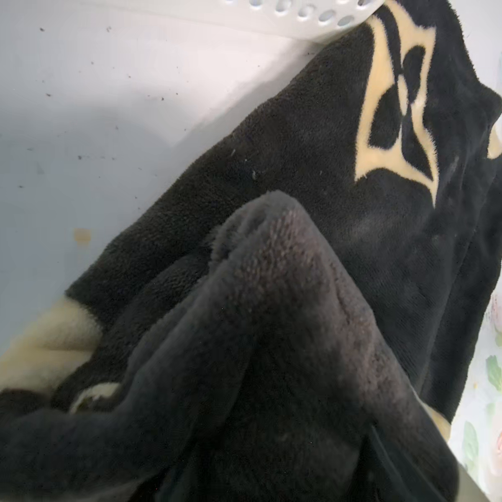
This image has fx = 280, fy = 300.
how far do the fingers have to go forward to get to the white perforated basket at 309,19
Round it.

about 5 in

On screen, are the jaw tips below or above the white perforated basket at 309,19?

below

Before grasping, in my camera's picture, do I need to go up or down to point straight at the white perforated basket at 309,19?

up

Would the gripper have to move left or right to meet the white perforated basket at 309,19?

right

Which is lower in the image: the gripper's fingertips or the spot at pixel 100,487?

the spot at pixel 100,487

